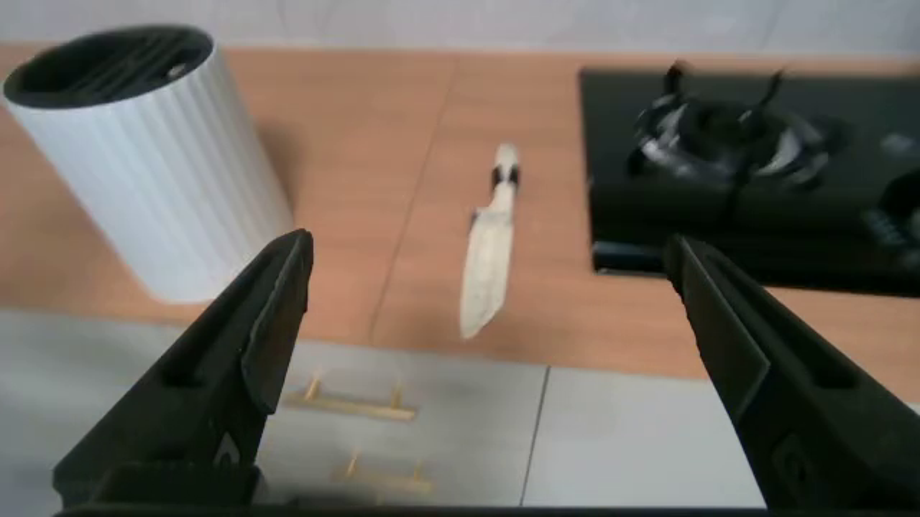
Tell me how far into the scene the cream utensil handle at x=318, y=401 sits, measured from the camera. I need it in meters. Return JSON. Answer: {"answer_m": 0.580}
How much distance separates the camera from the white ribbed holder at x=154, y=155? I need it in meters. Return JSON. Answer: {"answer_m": 0.343}
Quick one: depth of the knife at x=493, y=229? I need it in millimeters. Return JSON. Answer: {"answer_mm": 469}
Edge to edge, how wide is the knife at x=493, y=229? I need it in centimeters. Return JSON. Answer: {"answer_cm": 4.2}
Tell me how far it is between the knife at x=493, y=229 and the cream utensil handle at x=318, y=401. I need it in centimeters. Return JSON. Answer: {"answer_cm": 31.3}
